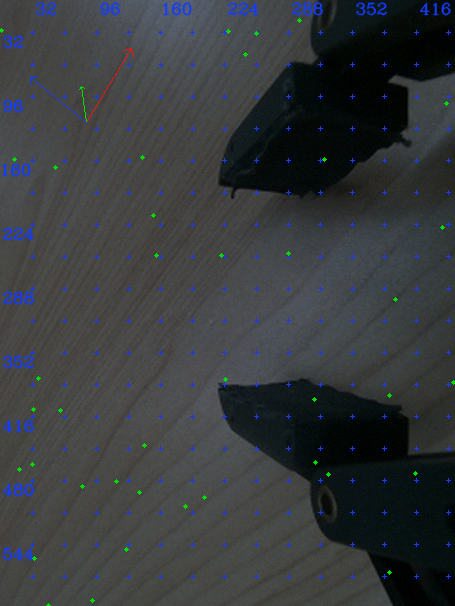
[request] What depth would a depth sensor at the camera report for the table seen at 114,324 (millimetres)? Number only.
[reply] 144
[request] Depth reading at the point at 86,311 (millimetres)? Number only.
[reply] 152
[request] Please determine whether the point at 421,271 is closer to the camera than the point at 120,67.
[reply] Yes.
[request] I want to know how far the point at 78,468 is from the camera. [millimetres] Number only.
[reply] 152
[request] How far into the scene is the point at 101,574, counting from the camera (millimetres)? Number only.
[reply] 144
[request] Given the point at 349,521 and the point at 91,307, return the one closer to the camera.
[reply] point at 349,521
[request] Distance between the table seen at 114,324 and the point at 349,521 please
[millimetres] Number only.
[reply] 106
